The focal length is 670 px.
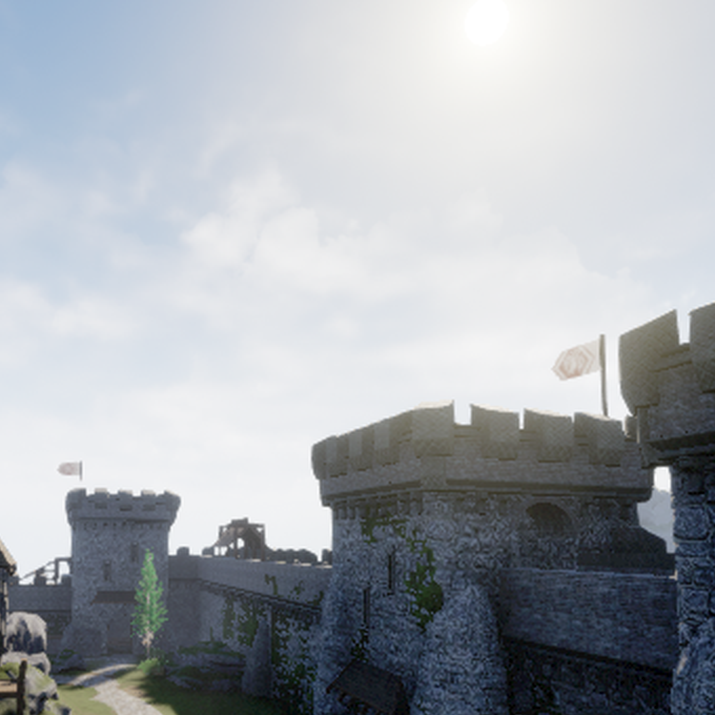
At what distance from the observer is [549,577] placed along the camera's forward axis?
2429 centimetres

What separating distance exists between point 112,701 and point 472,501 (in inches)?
1295

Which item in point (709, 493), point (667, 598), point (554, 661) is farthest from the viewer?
point (554, 661)

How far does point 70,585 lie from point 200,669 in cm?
2742

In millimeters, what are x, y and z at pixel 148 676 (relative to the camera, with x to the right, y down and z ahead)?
(-17799, 27551, 52261)

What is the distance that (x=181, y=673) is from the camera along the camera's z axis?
5020 centimetres

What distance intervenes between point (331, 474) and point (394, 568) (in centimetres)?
664

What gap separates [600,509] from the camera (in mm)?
29501

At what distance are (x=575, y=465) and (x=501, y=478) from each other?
3595 mm

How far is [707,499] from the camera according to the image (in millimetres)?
16558

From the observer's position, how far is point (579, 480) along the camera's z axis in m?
28.8

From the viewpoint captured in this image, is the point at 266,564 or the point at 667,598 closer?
the point at 667,598

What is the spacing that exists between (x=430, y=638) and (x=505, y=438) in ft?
26.9

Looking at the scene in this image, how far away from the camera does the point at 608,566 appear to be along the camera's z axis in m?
26.8

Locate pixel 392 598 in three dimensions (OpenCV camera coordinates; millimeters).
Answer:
(1456, 10443, 28092)

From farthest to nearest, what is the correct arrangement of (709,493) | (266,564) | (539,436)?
(266,564)
(539,436)
(709,493)

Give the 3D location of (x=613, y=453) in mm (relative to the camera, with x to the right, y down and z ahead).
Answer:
(10146, 4250, 29269)

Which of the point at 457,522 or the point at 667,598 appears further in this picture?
the point at 457,522

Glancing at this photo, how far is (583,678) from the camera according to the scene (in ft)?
74.9

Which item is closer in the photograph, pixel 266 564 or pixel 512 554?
pixel 512 554

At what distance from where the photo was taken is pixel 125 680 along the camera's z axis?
50411mm

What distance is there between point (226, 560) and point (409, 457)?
3973 cm

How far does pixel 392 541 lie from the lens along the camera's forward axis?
28.7m
